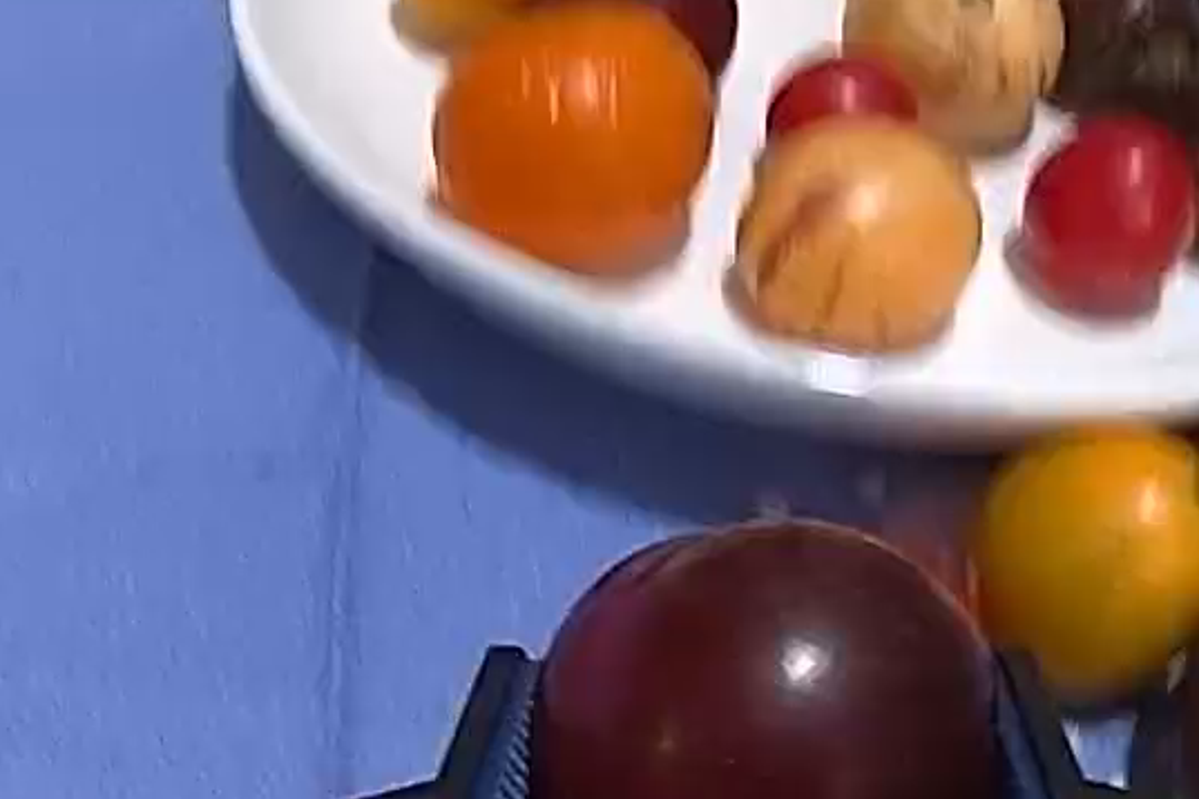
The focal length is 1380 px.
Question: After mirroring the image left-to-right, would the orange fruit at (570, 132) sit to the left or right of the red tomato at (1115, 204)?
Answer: right

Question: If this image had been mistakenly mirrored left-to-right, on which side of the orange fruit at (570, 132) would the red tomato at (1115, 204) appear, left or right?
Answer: left

